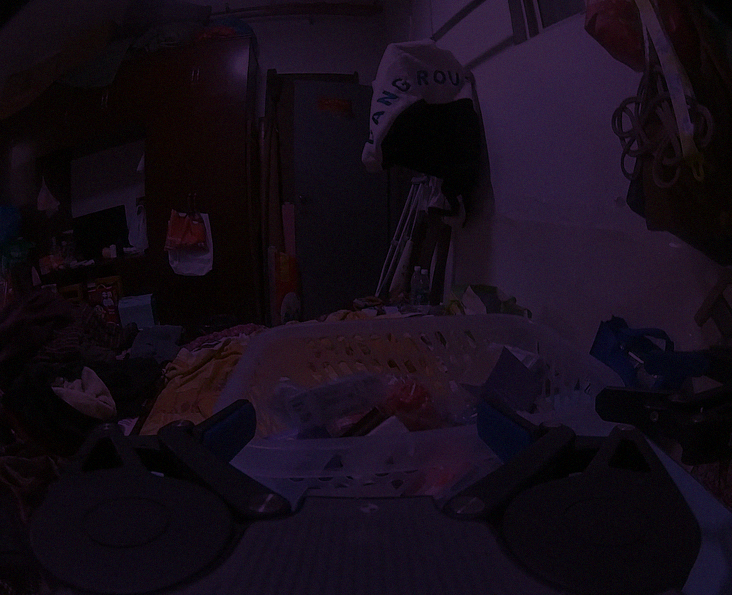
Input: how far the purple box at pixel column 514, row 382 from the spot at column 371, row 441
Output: The purple box at pixel column 514, row 382 and the spot at column 371, row 441 sit about 0.144 metres from each other.
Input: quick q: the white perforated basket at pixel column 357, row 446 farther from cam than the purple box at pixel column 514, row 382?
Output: No.
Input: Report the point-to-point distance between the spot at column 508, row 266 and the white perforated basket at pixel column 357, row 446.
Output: A straight line from the spot at column 508, row 266 to the white perforated basket at pixel column 357, row 446 would be 1.171 metres long.
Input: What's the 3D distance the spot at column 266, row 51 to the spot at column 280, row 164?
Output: Taking depth into account, the spot at column 266, row 51 and the spot at column 280, row 164 are 1.116 metres apart.
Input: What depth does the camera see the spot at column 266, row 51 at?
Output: Looking through the camera, the spot at column 266, row 51 is about 2.103 metres away.
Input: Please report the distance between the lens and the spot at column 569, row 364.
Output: The distance between the lens and the spot at column 569, row 364 is 0.258 metres.
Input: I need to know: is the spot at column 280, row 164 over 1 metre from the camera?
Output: Yes.
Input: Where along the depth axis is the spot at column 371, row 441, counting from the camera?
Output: Looking through the camera, the spot at column 371, row 441 is about 0.162 metres away.
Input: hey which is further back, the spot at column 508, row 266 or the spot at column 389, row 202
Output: Of the spot at column 508, row 266 and the spot at column 389, row 202, the one farther from the camera is the spot at column 389, row 202.
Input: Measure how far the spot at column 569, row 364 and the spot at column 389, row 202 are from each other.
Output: The Euclidean distance from the spot at column 569, row 364 to the spot at column 389, row 202 measures 2.555 metres.
